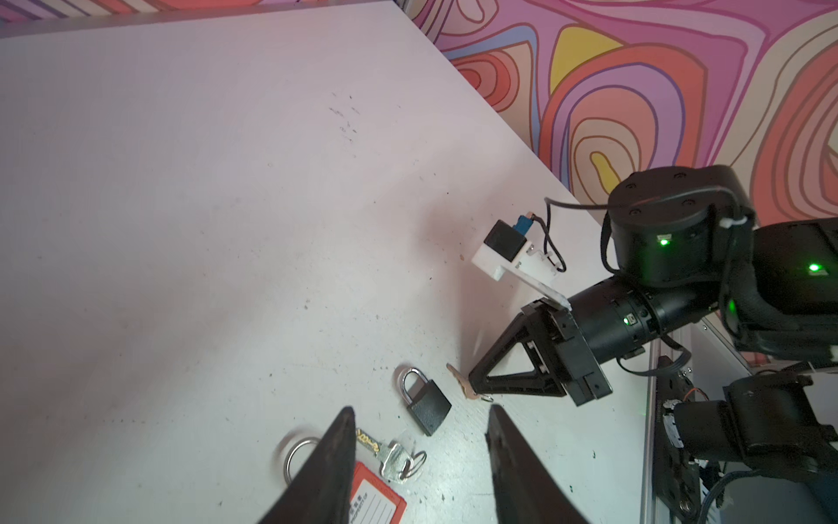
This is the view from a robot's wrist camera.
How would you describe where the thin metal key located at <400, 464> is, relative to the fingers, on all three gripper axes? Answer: 1.6 centimeters left, 15.3 centimeters down, 7.7 centimeters forward.
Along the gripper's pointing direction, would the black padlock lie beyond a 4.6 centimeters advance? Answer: Yes.
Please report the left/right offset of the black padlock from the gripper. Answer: 0.8 centimeters right.
